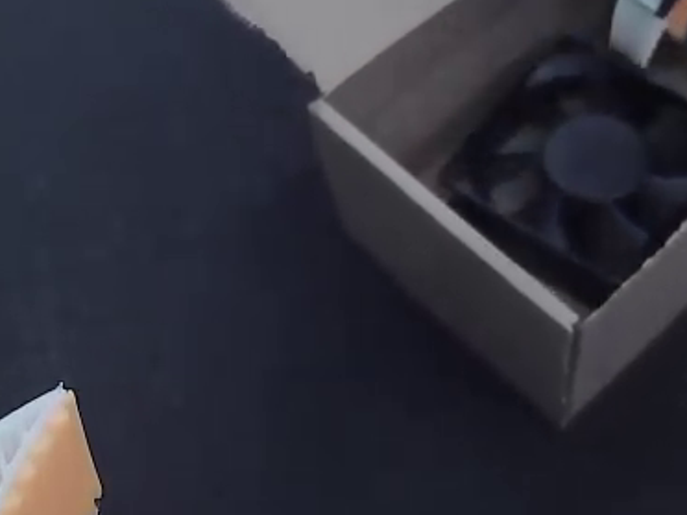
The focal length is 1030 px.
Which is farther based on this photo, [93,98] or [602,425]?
[93,98]

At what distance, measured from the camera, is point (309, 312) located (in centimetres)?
41.7

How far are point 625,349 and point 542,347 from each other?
5.7 cm

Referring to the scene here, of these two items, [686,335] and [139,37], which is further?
[139,37]

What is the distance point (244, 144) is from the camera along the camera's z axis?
0.46 metres

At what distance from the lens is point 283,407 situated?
1.306ft

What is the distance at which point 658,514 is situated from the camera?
0.35m

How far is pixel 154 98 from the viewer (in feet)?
1.59

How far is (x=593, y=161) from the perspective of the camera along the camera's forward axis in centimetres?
39.5

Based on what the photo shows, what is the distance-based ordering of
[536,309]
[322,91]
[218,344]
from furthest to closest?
[218,344] > [322,91] > [536,309]

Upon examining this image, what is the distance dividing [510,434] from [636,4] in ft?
0.56

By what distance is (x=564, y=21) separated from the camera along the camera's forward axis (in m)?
0.44

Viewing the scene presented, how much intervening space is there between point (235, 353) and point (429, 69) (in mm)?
138

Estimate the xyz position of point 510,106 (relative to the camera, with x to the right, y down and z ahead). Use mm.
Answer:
(70, -64, 426)

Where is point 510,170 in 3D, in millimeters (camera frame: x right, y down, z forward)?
(69, -36, 420)

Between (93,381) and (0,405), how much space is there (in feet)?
0.15

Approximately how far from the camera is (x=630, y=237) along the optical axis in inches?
15.06
